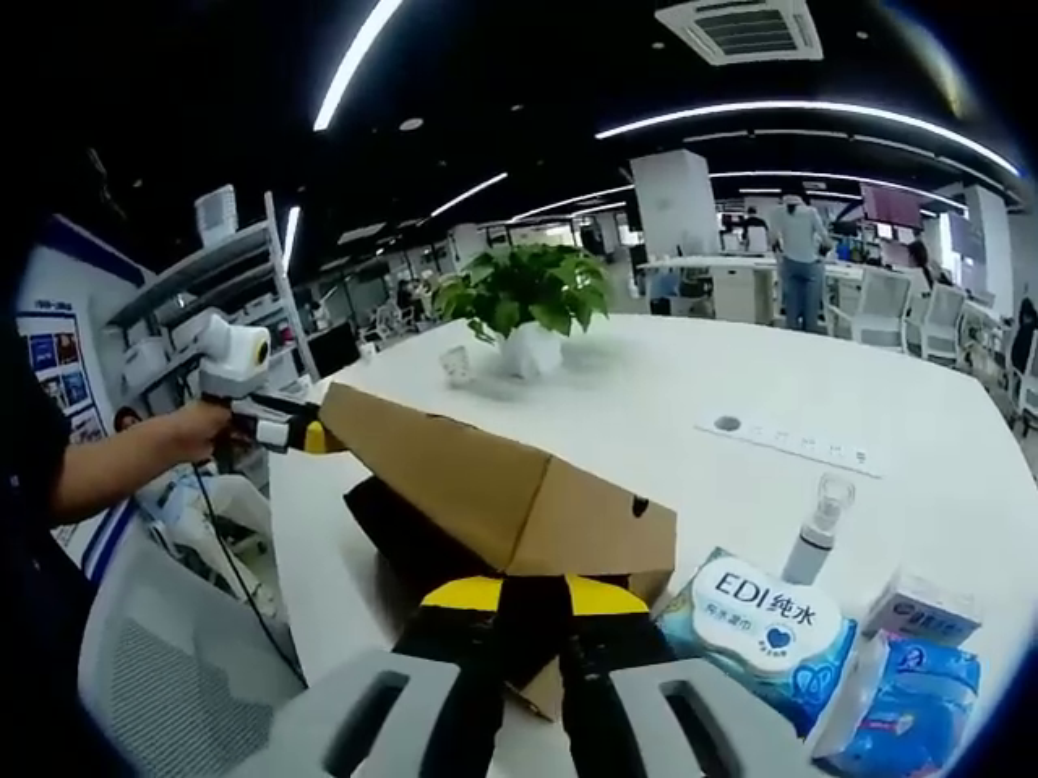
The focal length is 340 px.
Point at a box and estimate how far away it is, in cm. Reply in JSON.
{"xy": [527, 511], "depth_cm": 9.3}
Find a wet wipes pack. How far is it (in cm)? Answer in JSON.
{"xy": [776, 632], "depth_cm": 13.0}
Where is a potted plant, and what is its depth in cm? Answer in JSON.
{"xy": [524, 295], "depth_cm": 65.3}
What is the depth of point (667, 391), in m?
0.574
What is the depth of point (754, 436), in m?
0.402
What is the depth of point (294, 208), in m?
2.735
